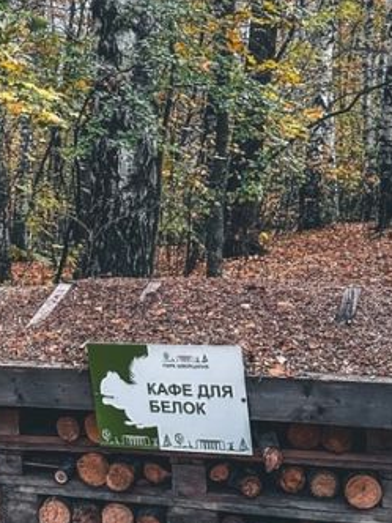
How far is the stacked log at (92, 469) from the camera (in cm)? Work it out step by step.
Edges: (92, 451), (92, 487)
Actual size ≈ 17.6 cm
Size in pixels = 487 − 451 = 36 px
Focal length ≈ 760 px
Depth = focal length × actual size / size in pixels = 760 × 17.6 / 36 = 371.6 cm
